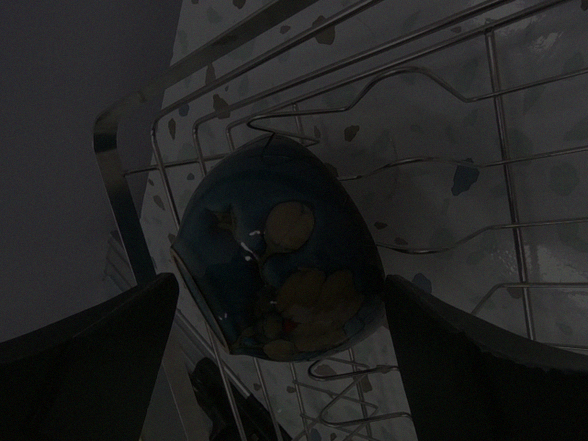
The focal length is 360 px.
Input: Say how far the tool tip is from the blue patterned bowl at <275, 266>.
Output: Roughly 12 mm
